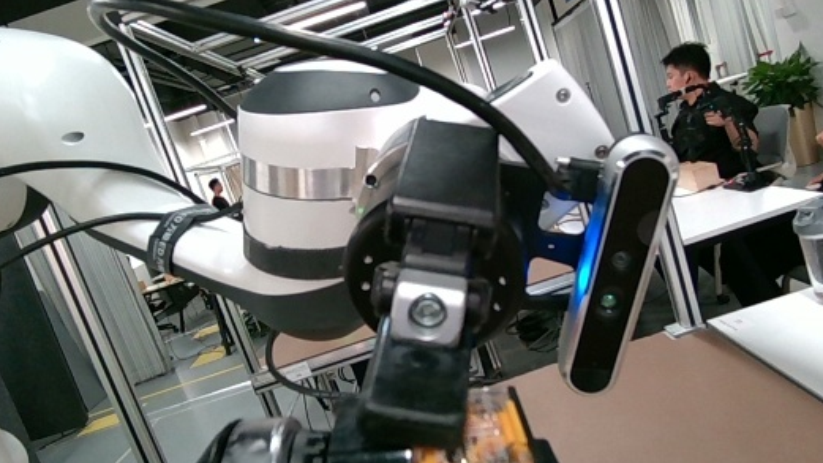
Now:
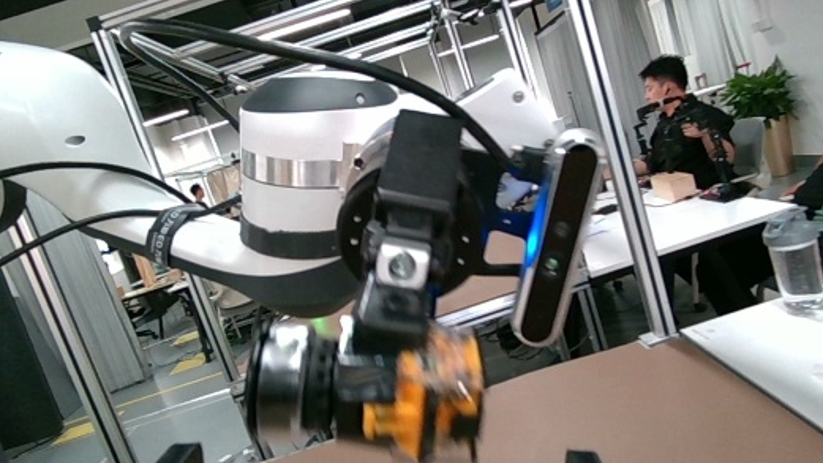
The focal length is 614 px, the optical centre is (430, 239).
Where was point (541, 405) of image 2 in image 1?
[565, 397]
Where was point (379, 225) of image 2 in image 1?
moved
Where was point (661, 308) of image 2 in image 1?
[687, 300]
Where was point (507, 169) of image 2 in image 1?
moved
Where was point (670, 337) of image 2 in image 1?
[696, 328]
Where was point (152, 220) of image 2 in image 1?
moved
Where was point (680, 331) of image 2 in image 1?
[706, 321]
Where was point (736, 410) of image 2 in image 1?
[767, 401]
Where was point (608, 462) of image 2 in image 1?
[636, 454]
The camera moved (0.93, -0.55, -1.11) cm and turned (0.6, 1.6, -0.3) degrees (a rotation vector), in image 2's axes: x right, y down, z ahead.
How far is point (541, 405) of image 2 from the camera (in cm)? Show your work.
Match in image 1: (565, 397)
Lens distortion: small
Without the rotation = (565, 397) rotated by (-0.6, -1.6, 0.3) degrees = (547, 404)
Disparity in x = 547 - 541 = 6 px, too small to triangulate
Estimated depth ≈ 116.3 cm
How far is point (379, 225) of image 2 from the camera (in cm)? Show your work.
Match in image 1: it moved, so can't triangulate
Estimated depth ≈ 30.2 cm
